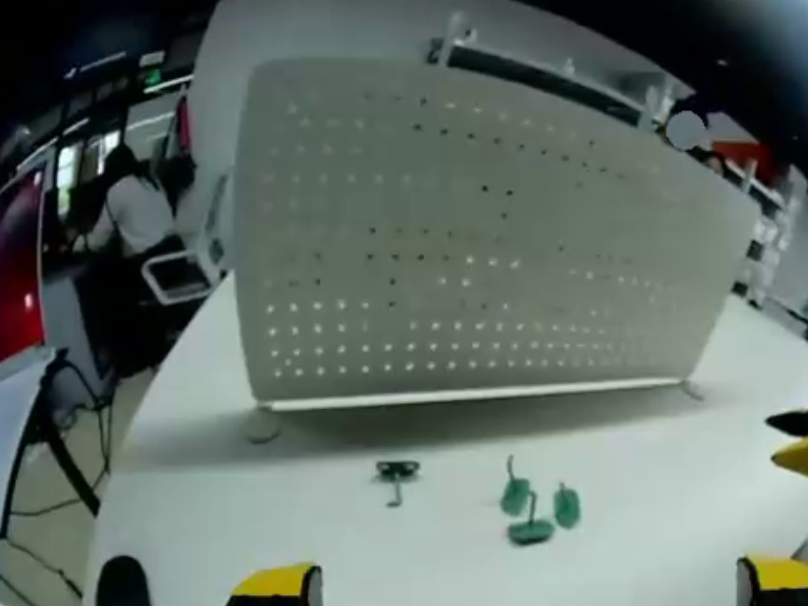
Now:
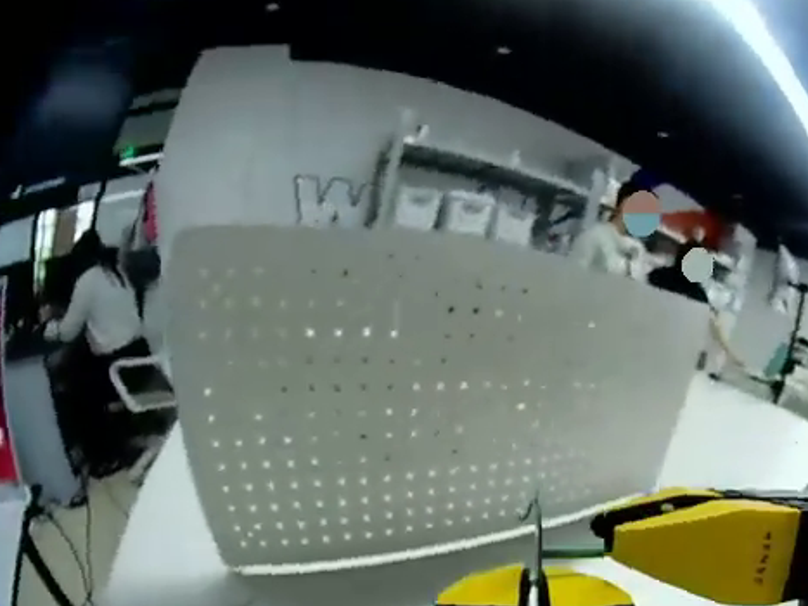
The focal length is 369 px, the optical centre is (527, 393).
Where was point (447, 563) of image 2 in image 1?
[481, 408]
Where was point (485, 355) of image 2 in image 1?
[543, 200]
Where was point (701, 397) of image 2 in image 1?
[737, 319]
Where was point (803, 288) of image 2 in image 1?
out of view
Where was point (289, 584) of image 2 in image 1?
[319, 426]
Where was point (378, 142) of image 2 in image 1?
[421, 47]
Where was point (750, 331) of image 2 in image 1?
[792, 273]
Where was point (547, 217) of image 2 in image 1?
hidden
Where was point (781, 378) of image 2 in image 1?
out of view
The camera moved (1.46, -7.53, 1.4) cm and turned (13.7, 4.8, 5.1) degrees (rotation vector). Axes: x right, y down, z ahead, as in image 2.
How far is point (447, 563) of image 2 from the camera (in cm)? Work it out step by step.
In image 1: (481, 408)
Lens distortion: too large to triangulate
Depth by eye ≈ 42.9 cm
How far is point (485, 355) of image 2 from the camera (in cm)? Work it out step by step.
In image 1: (543, 200)
Lens distortion: too large to triangulate
Depth by eye ≈ 37.4 cm
